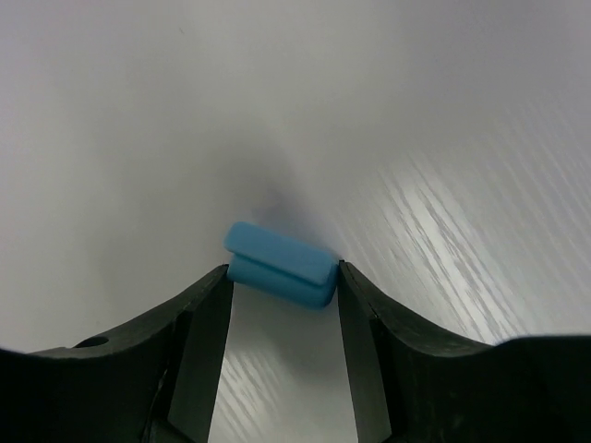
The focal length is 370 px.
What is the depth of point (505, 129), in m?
0.141
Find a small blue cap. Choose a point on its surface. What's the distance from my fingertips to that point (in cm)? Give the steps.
Where the fingertips would meet: at (284, 271), depth: about 14.9 cm
Small blue cap: at (271, 262), depth: about 13.1 cm
Ahead = object depth - fingertip depth = 13.1 - 14.9 = -1.8 cm
Right of the fingertips: about -0.4 cm
Down from the fingertips: about -0.6 cm
Straight-line distance = sqrt(ahead^2 + right^2 + down^2) = sqrt((-1.8)^2 + (-0.4)^2 + (-0.6)^2) = 1.9 cm
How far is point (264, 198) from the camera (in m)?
0.147
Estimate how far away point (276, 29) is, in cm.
14.3
